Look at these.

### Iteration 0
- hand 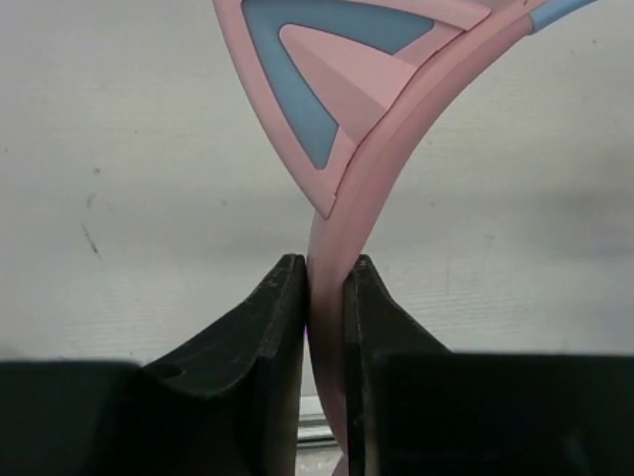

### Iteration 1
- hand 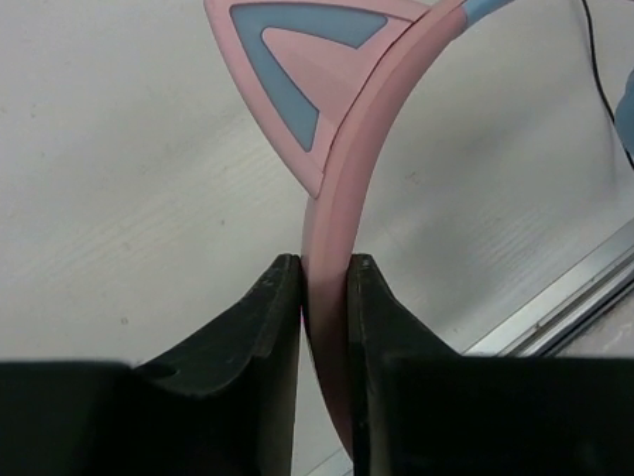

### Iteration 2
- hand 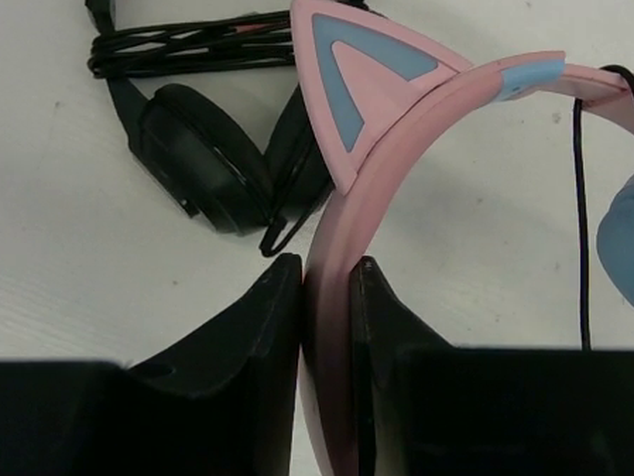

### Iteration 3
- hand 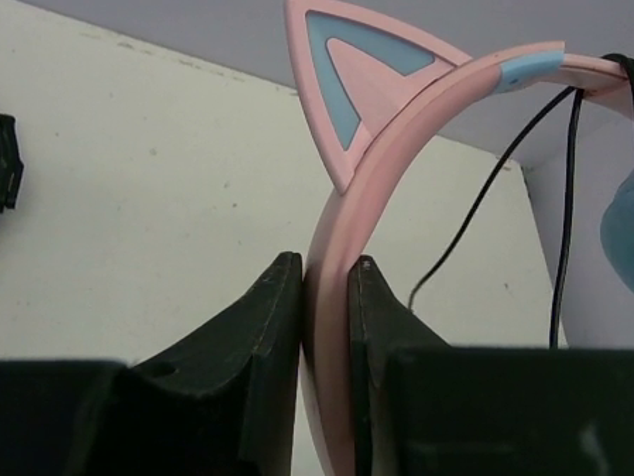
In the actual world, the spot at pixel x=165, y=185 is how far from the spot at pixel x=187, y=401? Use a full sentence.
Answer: The actual distance between the spot at pixel x=165, y=185 and the spot at pixel x=187, y=401 is close to 59.3 cm.
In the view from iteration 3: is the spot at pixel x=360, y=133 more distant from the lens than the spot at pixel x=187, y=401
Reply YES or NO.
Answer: YES
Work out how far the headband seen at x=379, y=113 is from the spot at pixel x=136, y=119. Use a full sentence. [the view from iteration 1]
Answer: The estimated distance from the spot at pixel x=136, y=119 to the headband seen at x=379, y=113 is 27.4 cm.
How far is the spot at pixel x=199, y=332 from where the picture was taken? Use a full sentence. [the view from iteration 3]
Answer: The depth of the spot at pixel x=199, y=332 is 9.6 cm.
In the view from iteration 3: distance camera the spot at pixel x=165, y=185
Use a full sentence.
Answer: The distance between the camera and the spot at pixel x=165, y=185 comes out to 61.3 cm.
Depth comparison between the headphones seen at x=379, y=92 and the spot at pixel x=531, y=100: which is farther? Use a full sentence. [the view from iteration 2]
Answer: Between the headphones seen at x=379, y=92 and the spot at pixel x=531, y=100, the greater distance from the camera belongs to the spot at pixel x=531, y=100.
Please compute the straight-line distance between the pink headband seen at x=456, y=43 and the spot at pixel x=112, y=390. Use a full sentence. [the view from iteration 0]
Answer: Taking depth into account, the pink headband seen at x=456, y=43 and the spot at pixel x=112, y=390 are 9.4 cm apart.
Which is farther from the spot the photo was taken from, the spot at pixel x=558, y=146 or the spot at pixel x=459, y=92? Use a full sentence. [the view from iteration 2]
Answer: Of the spot at pixel x=558, y=146 and the spot at pixel x=459, y=92, the one farther from the camera is the spot at pixel x=558, y=146.
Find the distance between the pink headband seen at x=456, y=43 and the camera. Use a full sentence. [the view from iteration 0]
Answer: The z-distance from the camera to the pink headband seen at x=456, y=43 is 10.7 cm.
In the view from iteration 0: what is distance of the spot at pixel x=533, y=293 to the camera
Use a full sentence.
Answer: The estimated depth of the spot at pixel x=533, y=293 from the camera is 43.8 cm.
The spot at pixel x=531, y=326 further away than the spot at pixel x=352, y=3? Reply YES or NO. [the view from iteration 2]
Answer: YES
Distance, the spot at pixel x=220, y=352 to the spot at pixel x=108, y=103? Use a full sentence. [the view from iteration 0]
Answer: The estimated distance from the spot at pixel x=108, y=103 to the spot at pixel x=220, y=352 is 35.4 cm.
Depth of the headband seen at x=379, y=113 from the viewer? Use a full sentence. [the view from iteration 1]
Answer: Measured from the camera, the headband seen at x=379, y=113 is 12.2 cm away.
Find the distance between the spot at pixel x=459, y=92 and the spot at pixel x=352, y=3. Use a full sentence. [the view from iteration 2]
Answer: Measured in 3D, the distance from the spot at pixel x=459, y=92 to the spot at pixel x=352, y=3 is 19.9 cm.
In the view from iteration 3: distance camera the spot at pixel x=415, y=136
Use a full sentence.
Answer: The spot at pixel x=415, y=136 has a depth from the camera of 13.8 cm.
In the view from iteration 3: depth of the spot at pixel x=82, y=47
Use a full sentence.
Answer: Seen from the camera, the spot at pixel x=82, y=47 lies at a depth of 63.5 cm.
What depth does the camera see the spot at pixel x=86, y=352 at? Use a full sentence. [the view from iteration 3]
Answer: The distance from the camera to the spot at pixel x=86, y=352 is 50.6 cm.
